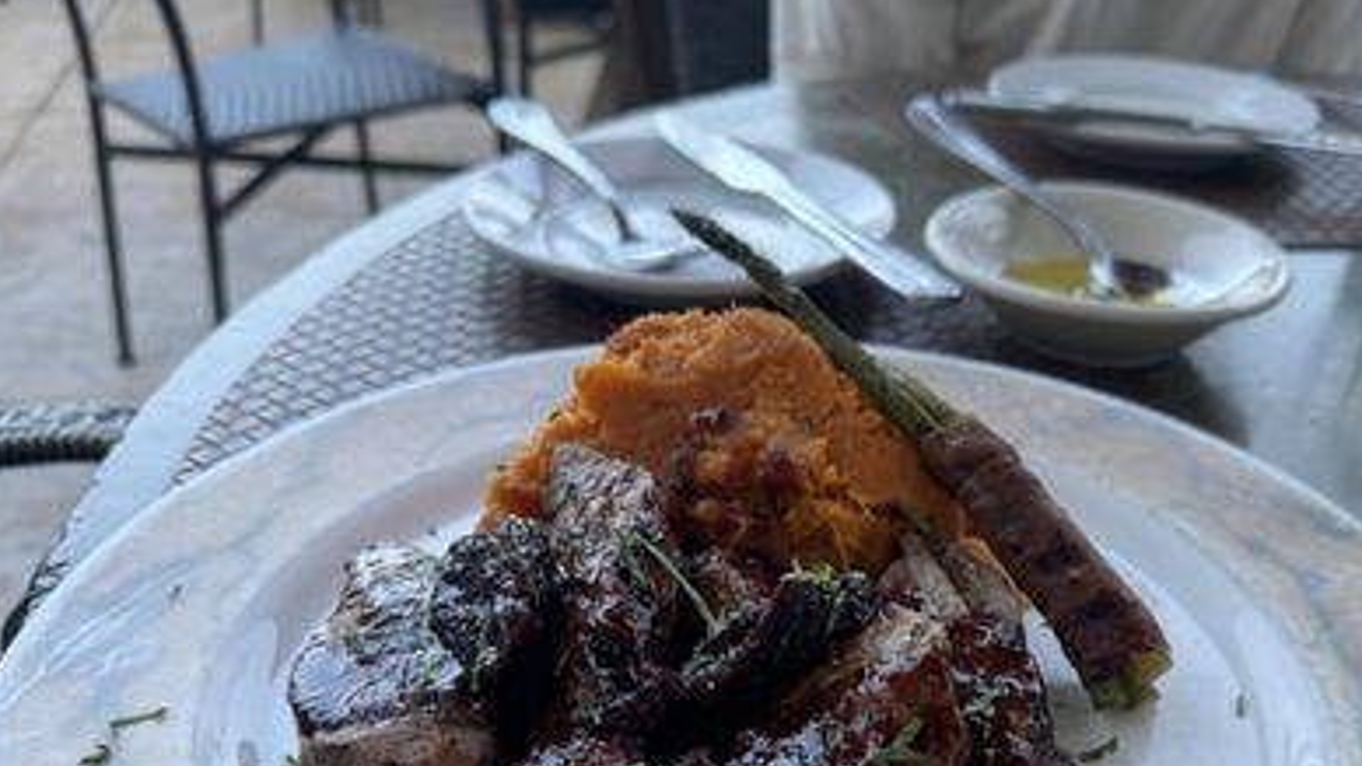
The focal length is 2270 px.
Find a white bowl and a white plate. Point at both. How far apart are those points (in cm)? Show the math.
White bowl: pixel (1132, 236), depth ≈ 76.5 cm
White plate: pixel (659, 190), depth ≈ 79.4 cm
Difference across the image ≈ 16.3 cm
Depth difference = 79.4 - 76.5 = 2.9 cm
Straight-line distance = √(difference across the image² + depth difference²) = √(16.3² + 2.9²) = 16.6 cm
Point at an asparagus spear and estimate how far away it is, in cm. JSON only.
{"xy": [989, 498], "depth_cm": 58.1}
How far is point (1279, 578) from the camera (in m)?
0.599
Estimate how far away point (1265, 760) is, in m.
0.554
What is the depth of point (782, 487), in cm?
58.6
